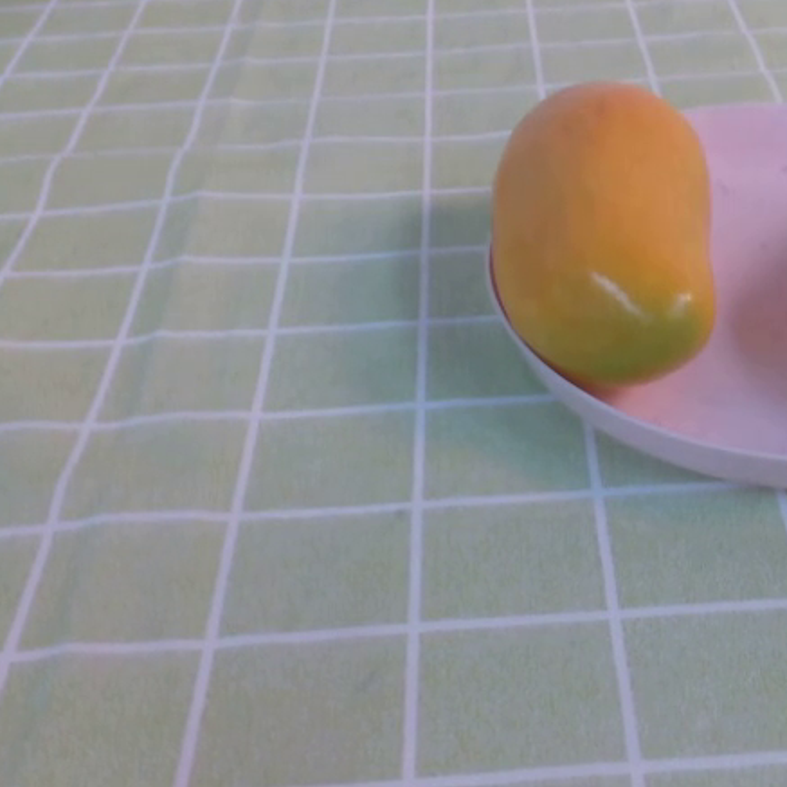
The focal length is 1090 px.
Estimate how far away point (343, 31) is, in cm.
52.1
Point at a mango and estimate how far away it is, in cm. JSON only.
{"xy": [602, 208], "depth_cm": 28.8}
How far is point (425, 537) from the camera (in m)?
0.283
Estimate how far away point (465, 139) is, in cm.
43.9
